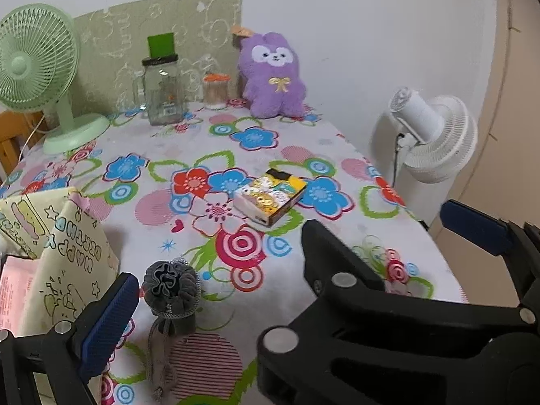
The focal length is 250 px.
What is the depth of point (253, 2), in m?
0.44
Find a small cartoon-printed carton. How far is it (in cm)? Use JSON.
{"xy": [270, 197], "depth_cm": 26.4}
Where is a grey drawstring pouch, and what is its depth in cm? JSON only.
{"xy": [172, 298], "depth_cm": 15.1}
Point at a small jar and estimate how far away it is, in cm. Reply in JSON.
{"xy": [214, 91], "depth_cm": 50.1}
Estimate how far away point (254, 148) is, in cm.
39.1
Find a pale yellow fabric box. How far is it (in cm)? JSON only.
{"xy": [69, 247], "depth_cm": 13.8}
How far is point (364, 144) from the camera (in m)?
0.74
